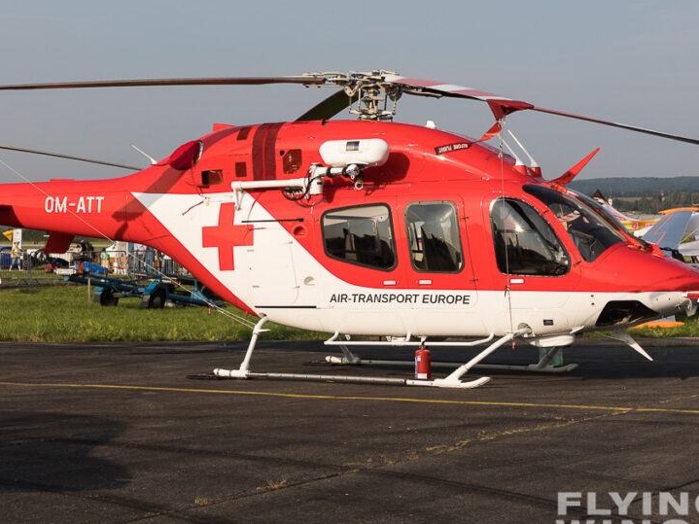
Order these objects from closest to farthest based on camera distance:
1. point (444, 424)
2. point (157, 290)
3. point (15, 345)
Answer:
point (444, 424), point (15, 345), point (157, 290)

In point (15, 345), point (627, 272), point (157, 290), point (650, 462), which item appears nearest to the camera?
point (650, 462)

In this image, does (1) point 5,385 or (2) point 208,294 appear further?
(2) point 208,294

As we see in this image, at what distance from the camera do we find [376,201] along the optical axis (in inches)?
533

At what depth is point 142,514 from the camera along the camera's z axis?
6.73m

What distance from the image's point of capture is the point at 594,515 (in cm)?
658

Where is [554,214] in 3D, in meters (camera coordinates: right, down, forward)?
(2.69, -0.63, 12.65)

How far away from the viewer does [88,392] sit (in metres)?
13.0

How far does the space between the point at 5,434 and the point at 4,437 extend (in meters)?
0.22

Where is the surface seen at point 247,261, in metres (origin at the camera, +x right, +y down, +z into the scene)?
(-1.56, -0.02, 14.67)

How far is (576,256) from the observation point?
12.6 meters

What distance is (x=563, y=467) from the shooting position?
26.4ft

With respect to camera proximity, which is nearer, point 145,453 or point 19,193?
point 145,453

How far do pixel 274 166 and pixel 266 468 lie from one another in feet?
22.6

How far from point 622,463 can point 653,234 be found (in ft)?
80.4

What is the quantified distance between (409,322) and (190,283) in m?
21.0

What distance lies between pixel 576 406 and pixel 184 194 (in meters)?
7.15

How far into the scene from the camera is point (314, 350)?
19.3 m

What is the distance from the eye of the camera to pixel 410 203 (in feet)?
43.8

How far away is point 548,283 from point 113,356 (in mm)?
9075

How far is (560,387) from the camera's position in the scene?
13120 mm

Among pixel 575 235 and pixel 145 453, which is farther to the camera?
pixel 575 235

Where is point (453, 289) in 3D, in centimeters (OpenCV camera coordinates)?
(142, 37, 1315)
